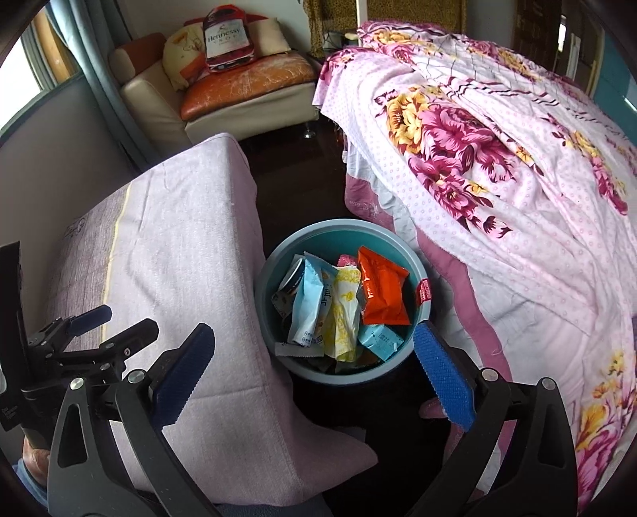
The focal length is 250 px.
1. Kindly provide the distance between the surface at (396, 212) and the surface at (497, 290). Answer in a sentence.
The straight-line distance between the surface at (396, 212) and the surface at (497, 290) is 29.7 cm.
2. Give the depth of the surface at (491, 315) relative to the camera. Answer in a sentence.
The distance between the lens and the surface at (491, 315) is 23.6 cm.
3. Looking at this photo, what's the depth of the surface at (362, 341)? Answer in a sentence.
Looking through the camera, the surface at (362, 341) is about 28.9 cm away.
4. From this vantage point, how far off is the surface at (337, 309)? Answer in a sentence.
The distance from the camera to the surface at (337, 309) is 30.2 cm.
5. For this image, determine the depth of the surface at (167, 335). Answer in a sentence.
The range from the camera to the surface at (167, 335) is 24.8 cm.
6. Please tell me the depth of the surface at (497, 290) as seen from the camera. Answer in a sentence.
As far as I can tell, the surface at (497, 290) is 22.3 cm from the camera.
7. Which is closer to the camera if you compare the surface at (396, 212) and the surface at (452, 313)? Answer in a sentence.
The nearer to the camera, of the surface at (396, 212) and the surface at (452, 313), is the surface at (452, 313).
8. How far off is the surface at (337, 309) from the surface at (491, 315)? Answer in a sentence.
Measured in 3D, the distance from the surface at (491, 315) to the surface at (337, 309) is 19.9 cm.
